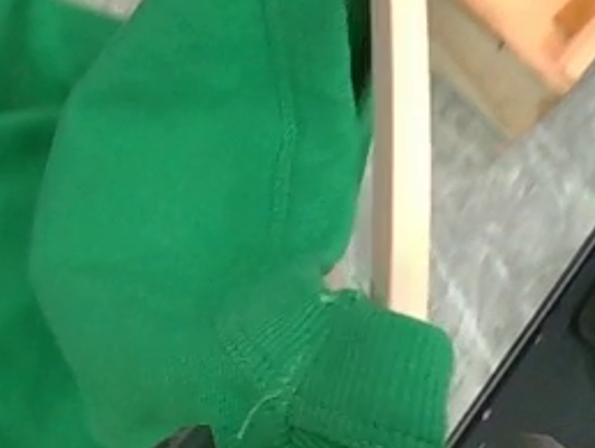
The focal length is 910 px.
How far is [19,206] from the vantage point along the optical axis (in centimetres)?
38.5

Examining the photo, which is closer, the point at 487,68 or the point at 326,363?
the point at 326,363

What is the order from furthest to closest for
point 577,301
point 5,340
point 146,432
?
point 577,301
point 5,340
point 146,432

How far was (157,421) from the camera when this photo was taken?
19.3 cm

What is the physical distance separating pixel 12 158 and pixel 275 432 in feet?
0.865

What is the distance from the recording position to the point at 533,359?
479 mm

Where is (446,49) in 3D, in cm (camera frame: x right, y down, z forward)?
(8.5, -9.7, 52.0)

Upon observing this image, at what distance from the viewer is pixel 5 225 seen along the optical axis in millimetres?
380

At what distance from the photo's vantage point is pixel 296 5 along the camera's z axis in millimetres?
200

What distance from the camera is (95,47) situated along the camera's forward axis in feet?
1.477

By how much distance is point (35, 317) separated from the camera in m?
0.374

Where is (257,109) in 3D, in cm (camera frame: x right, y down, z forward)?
(-0.8, -2.4, 20.6)

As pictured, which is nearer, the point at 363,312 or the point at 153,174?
the point at 363,312

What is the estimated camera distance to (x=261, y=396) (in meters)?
0.161

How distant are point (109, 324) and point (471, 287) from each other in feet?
0.996

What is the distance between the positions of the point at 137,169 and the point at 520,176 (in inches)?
13.81

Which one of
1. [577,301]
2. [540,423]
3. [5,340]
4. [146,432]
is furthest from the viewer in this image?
[577,301]

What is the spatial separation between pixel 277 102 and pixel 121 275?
0.179ft

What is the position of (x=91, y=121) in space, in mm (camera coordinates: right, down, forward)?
(-49, -24, 227)

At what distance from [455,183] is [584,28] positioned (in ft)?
0.386

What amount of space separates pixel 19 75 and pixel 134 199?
0.227 meters

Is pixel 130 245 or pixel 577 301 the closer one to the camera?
pixel 130 245

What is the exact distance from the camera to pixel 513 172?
1.729 ft
